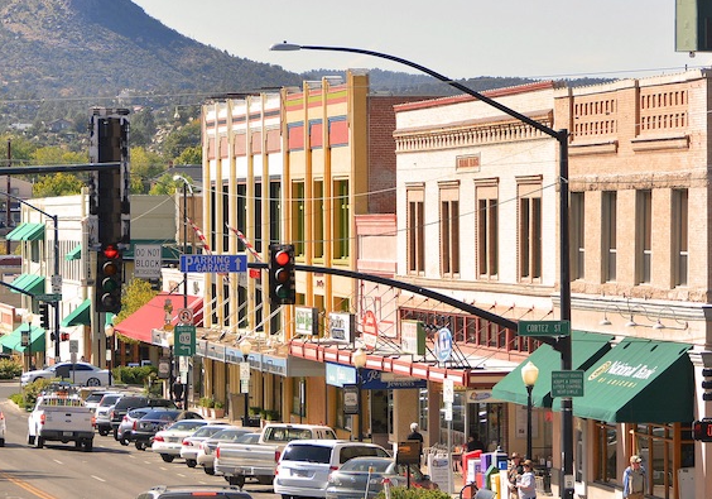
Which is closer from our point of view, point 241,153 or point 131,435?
point 131,435

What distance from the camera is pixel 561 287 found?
122 ft

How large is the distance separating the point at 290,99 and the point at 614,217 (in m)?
29.5

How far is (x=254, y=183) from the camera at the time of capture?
76529 millimetres

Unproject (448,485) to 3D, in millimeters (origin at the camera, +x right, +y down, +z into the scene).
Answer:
(2252, 5732, 44643)

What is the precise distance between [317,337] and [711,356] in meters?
28.6

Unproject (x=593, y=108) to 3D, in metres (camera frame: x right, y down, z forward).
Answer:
(5.66, -3.36, 43.74)

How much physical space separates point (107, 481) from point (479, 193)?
12893 mm

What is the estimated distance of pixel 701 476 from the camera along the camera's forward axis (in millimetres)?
37514

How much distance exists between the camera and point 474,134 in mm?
51701

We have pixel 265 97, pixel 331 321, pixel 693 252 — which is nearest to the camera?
pixel 693 252

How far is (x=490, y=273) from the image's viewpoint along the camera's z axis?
51.0 metres

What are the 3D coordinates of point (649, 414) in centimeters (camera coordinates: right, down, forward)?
(608, 342, 3799)

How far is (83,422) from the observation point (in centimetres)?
6178

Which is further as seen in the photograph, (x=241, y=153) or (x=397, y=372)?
(x=241, y=153)

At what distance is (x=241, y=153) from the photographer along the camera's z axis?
78123mm

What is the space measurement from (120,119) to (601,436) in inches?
586

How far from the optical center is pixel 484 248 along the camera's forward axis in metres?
51.6

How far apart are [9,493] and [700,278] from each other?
1796 centimetres

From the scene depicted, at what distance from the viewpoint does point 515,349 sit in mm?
49199

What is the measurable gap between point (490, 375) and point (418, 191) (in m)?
10.5

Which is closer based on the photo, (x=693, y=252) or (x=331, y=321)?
(x=693, y=252)

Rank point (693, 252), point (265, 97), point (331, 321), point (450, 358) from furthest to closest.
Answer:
point (265, 97) > point (331, 321) > point (450, 358) > point (693, 252)
